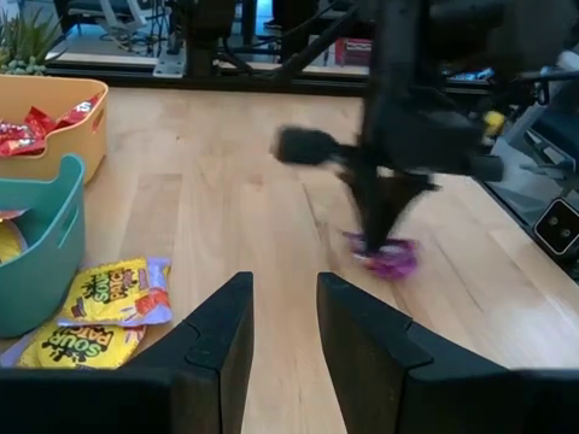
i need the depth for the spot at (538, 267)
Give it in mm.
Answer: Around 398 mm
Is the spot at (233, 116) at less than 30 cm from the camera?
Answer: No
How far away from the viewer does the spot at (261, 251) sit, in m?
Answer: Around 0.364 m
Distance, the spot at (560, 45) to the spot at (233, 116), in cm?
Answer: Around 43.8 cm
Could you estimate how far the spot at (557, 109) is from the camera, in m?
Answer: Around 1.737 m
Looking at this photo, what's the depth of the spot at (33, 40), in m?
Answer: Around 0.511 m
